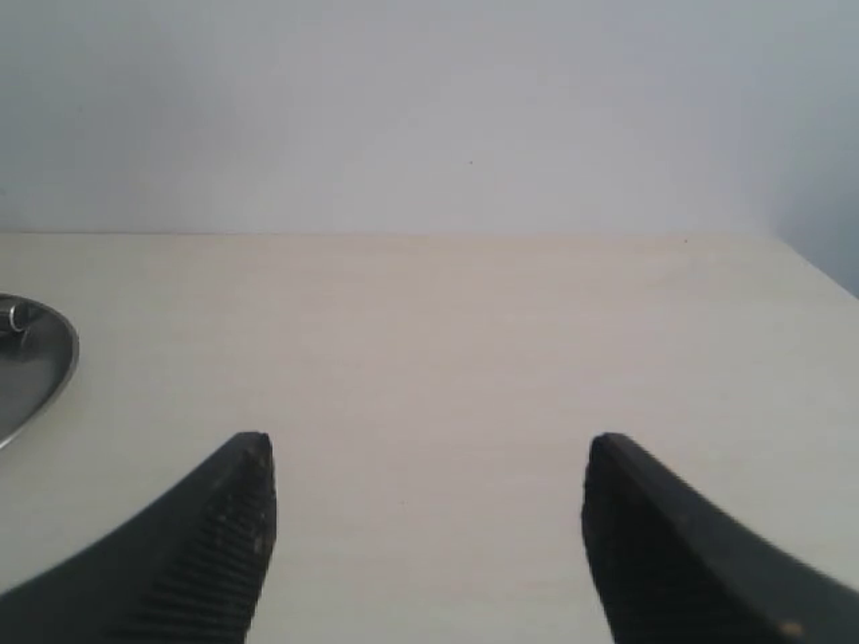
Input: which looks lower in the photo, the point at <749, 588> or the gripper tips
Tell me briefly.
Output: In the photo, the point at <749, 588> appears lower than the gripper tips.
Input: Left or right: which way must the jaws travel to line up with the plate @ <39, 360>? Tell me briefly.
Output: Looks like left.
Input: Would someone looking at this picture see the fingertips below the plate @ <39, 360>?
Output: Yes.
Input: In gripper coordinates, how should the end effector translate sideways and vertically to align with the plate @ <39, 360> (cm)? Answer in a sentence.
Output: Move 26.2 centimeters to the left and 13.0 centimeters down.
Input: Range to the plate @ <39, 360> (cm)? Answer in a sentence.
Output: I'd estimate 45.8 centimeters.
